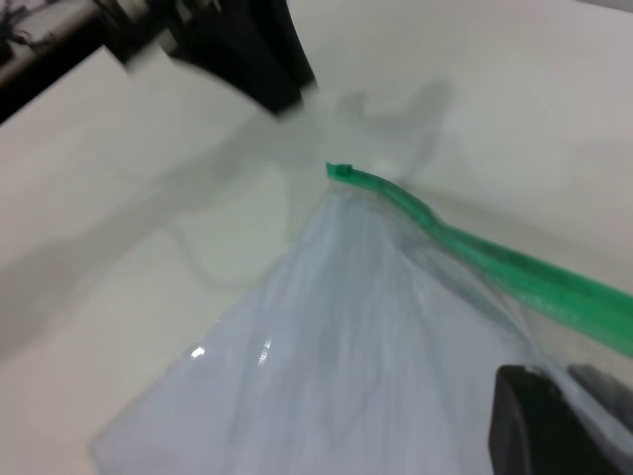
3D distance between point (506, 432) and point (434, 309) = 20.7 centimeters
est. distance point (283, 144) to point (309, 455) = 25.5 centimeters
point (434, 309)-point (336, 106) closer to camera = point (434, 309)
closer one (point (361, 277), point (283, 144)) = point (361, 277)
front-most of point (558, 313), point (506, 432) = point (506, 432)
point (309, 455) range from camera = 30.0 centimeters
